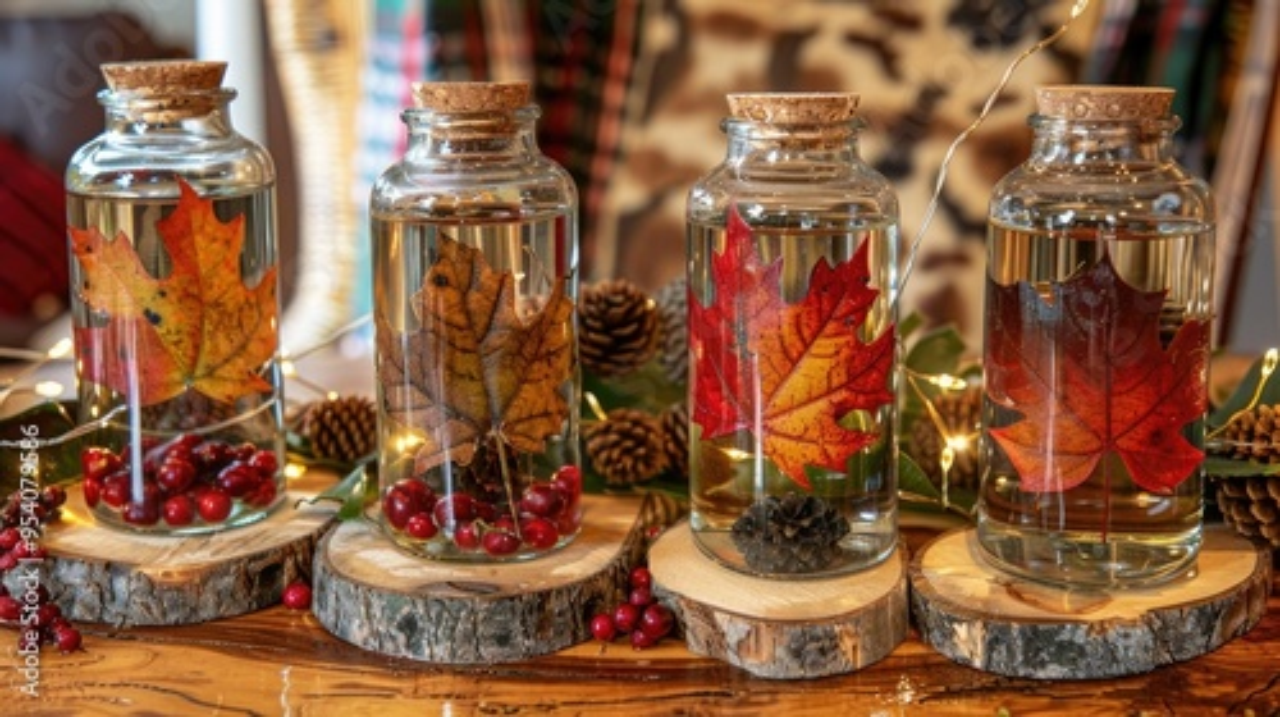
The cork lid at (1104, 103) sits 84.6cm from the camera.
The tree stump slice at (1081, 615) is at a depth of 84.1cm.
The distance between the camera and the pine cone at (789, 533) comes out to 86.6cm.
